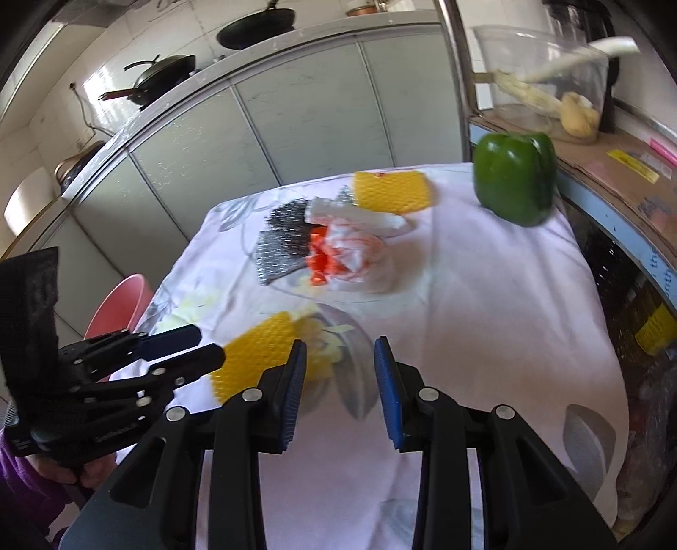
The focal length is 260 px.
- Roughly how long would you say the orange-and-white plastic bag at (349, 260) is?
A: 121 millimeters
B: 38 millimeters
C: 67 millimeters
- C: 67 millimeters
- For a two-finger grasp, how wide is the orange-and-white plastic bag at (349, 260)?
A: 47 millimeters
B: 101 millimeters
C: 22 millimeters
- A: 47 millimeters
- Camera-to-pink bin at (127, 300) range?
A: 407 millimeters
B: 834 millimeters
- A: 407 millimeters
